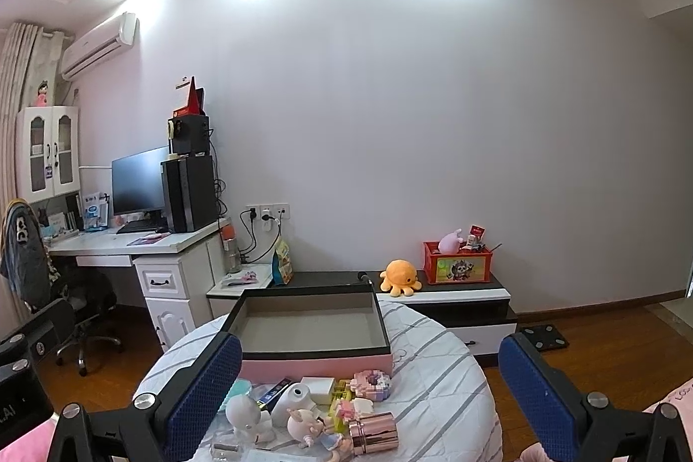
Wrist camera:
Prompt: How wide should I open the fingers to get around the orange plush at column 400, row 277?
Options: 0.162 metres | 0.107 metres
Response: 0.162 metres

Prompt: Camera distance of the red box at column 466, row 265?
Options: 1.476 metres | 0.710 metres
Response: 1.476 metres

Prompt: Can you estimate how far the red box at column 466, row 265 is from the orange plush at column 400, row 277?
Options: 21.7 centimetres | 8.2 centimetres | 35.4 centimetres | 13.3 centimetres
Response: 35.4 centimetres

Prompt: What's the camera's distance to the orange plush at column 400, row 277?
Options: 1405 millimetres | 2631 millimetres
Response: 1405 millimetres

